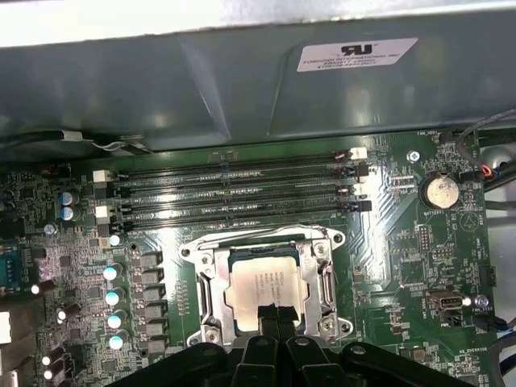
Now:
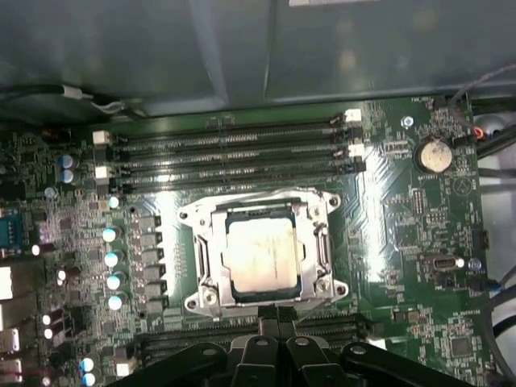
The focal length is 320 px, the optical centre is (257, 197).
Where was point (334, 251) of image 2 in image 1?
[338, 288]
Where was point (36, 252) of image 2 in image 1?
[36, 291]
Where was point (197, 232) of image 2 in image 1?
[199, 270]
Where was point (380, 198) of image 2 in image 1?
[385, 234]
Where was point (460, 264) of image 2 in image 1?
[467, 303]
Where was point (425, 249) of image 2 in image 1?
[431, 286]
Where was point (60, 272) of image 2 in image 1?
[60, 312]
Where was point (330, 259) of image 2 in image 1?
[335, 296]
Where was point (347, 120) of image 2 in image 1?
[353, 158]
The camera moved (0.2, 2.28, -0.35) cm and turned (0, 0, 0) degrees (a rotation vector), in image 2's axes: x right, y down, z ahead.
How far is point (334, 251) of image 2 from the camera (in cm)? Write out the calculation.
Match in image 1: (338, 288)
Lens distortion: small
Corrected for the turn = (338, 288) rotated by (0, 0, 0) degrees = (338, 288)
Disparity in y = 288 - 251 = 37 px
Pixels from centre = 288 - 197 = 91 px
Depth = (focal length · move down - pixels from centre · move ahead) / disparity = (320 · 2.28 - 91 · (-0.35)) / 37 = (729.6 - (-31.85)) / 37 = 761.45 / 37 = 20.6 cm
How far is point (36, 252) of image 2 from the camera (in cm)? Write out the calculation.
Match in image 1: (36, 291)
Lens distortion: small
Corrected for the turn = (36, 291) rotated by (0, 0, 0) degrees = (36, 291)
Disparity in y = 291 - 252 = 39 px
Pixels from centre = 291 - 197 = 94 px
Depth = (focal length · move down - pixels from centre · move ahead) / disparity = (320 · 2.28 - 94 · (-0.35)) / 39 = (729.6 - (-32.9)) / 39 = 762.5 / 39 = 19.6 cm
